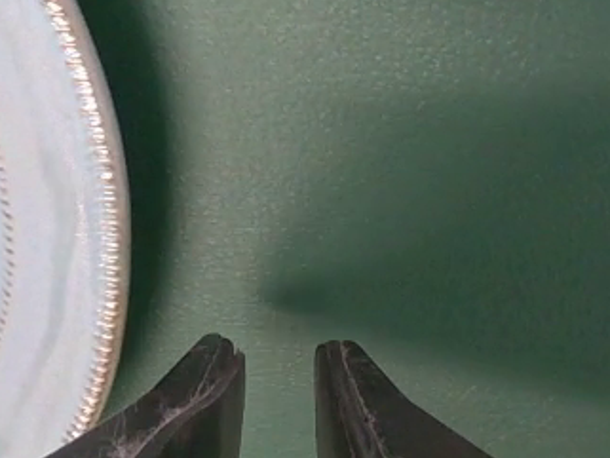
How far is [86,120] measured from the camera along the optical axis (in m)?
0.146

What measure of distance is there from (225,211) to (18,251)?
0.047 m

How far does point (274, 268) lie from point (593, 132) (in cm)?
6.9

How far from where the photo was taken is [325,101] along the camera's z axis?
0.146 m

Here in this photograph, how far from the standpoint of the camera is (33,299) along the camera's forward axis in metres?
0.165

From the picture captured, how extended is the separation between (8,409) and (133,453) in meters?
0.110

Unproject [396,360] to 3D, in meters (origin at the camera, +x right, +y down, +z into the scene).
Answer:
(0.020, 0.029, 0.164)

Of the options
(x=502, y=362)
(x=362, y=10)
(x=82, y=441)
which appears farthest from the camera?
(x=502, y=362)

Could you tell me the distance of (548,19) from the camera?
0.134m

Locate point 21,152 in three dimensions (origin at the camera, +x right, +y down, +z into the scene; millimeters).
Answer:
(-58, -16, 153)

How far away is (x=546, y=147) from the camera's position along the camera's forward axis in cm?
14.2

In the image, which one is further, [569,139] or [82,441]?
[569,139]

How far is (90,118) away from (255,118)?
0.032 meters

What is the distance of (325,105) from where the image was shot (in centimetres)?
14.6

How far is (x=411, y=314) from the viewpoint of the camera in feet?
0.524

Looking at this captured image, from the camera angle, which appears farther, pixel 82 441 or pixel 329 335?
pixel 329 335

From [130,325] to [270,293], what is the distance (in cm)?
3.5

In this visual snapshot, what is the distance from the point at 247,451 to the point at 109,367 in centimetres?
4.0

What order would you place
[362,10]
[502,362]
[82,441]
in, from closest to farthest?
[82,441], [362,10], [502,362]

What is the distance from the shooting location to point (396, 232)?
15.3cm

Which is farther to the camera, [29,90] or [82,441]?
[29,90]

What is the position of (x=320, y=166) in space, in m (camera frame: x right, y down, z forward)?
(0.003, -0.012, 0.151)

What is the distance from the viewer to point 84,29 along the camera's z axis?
0.142 m
